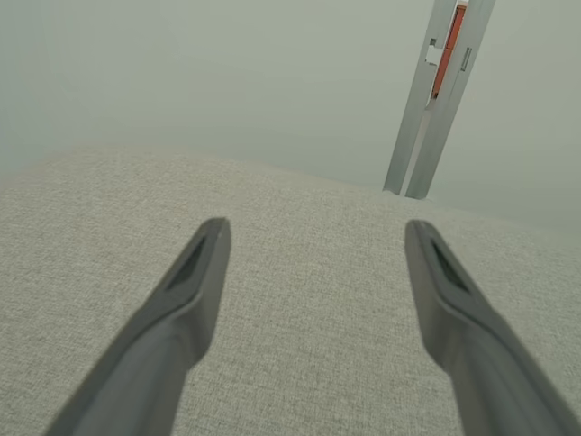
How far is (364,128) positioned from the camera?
0.743 meters

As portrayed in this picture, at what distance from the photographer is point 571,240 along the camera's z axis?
0.449 meters

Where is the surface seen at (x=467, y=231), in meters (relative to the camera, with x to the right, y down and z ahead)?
(0.172, 0.012, 0.425)

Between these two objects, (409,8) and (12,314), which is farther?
(409,8)

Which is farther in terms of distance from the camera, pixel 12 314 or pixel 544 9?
pixel 544 9

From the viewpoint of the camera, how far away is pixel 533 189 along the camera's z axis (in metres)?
0.747

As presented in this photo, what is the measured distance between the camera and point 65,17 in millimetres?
709

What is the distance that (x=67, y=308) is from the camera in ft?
0.885

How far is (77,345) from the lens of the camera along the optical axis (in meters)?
0.248

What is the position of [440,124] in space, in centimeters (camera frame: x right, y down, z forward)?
(25.1, -15.7, 72.7)

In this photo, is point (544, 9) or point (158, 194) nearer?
point (158, 194)

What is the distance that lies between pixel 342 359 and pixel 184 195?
219mm

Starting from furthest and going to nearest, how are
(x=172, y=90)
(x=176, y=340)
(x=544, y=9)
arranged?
(x=172, y=90), (x=544, y=9), (x=176, y=340)

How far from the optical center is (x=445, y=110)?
714 millimetres

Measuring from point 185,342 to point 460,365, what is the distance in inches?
1.91

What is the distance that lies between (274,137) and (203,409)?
0.595m

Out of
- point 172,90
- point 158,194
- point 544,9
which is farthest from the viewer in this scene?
point 172,90

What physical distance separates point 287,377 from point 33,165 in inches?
14.31

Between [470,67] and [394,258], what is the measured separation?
0.460 meters

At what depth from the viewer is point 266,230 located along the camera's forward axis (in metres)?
0.366

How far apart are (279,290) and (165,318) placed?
0.757ft

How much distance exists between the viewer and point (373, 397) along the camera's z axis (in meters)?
0.241

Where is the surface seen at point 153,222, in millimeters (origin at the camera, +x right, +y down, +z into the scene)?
(-110, 4, 358)
